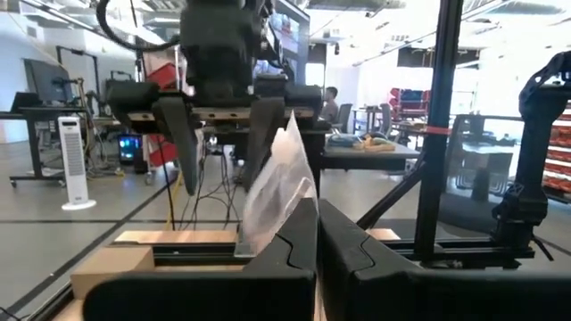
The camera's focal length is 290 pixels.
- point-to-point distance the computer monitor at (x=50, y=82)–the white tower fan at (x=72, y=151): 46.2in.
